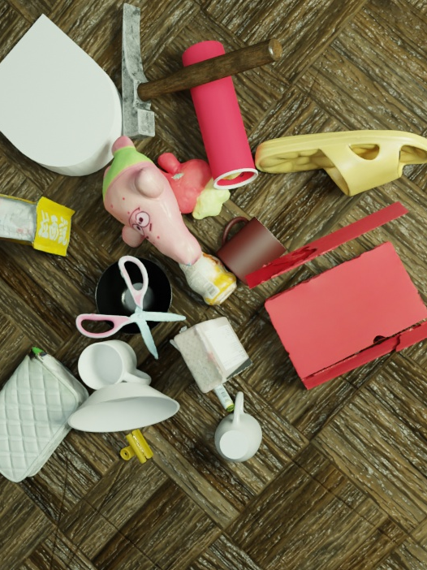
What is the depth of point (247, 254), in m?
1.129
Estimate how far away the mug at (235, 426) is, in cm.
115.0
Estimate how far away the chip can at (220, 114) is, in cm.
115.7
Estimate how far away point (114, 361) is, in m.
1.156
